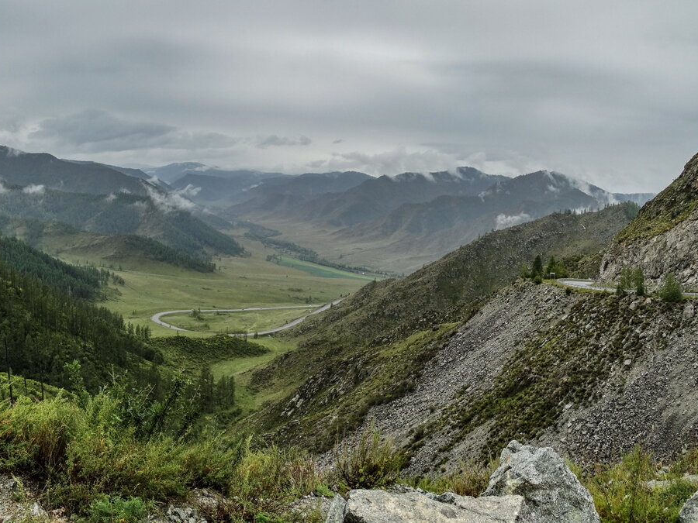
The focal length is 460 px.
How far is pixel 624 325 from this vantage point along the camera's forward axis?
117ft

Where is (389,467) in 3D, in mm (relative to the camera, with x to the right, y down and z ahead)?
(928, 4775, 10719)

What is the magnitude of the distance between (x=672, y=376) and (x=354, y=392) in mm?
38107

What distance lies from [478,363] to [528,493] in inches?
1557

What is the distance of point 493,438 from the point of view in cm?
3182

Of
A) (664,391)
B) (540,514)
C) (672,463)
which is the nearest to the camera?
(540,514)

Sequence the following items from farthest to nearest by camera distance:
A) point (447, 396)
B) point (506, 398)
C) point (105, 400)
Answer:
point (447, 396) > point (506, 398) > point (105, 400)

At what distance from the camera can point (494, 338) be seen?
165 ft

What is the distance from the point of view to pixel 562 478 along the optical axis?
878 centimetres

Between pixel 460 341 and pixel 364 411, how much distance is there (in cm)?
1443

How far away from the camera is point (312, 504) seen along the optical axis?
9.90 metres

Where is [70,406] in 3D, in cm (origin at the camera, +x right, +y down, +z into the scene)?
(-651, 339, 1053)

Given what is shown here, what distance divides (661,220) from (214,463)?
84.6 meters

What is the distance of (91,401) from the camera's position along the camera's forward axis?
37.0 ft

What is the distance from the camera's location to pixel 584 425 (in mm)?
28742

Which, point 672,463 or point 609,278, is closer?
point 672,463

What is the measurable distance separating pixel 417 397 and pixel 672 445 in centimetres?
2464

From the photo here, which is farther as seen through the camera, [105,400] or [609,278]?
[609,278]

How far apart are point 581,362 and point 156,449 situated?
32.9 m

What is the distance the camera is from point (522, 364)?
3992cm

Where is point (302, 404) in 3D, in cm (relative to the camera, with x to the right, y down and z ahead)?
(-717, 2206, 7063)

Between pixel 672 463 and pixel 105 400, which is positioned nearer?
pixel 105 400

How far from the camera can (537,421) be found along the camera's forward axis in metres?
31.3
